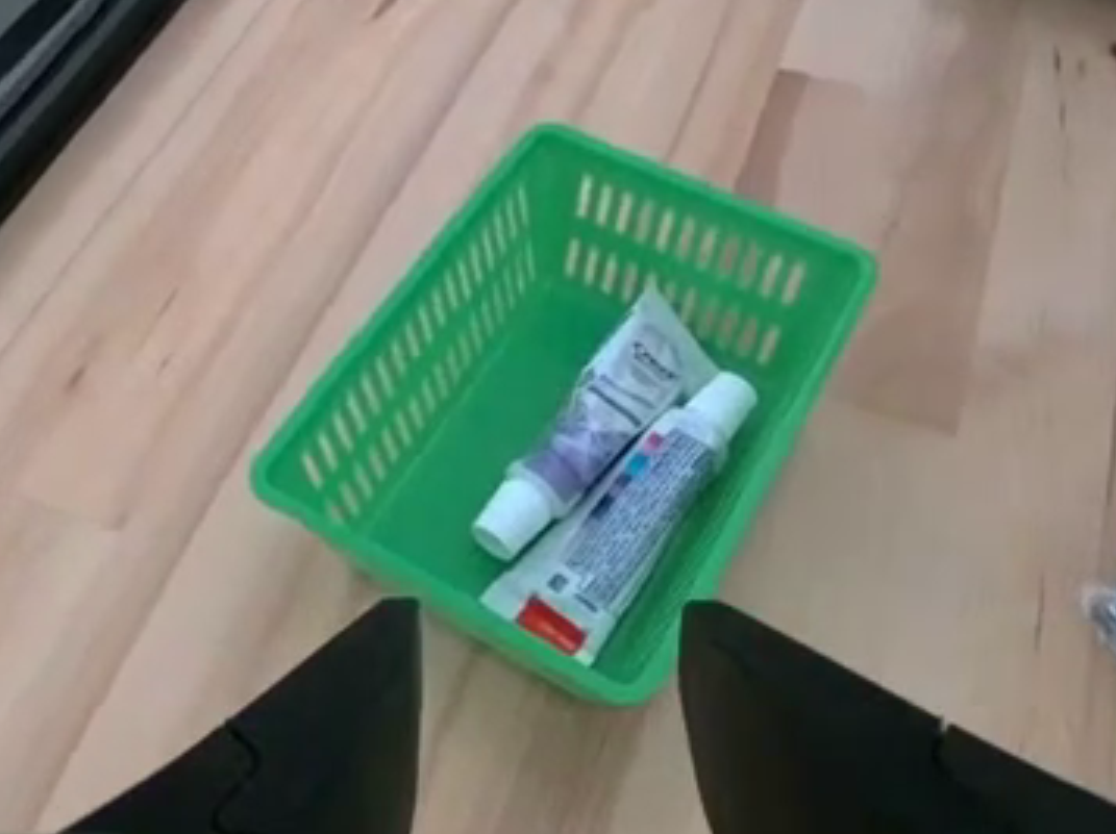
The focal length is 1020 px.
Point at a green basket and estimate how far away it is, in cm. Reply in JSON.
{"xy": [586, 223], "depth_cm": 31.7}
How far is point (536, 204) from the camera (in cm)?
31.9
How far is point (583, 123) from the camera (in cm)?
39.3
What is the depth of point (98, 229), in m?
0.371
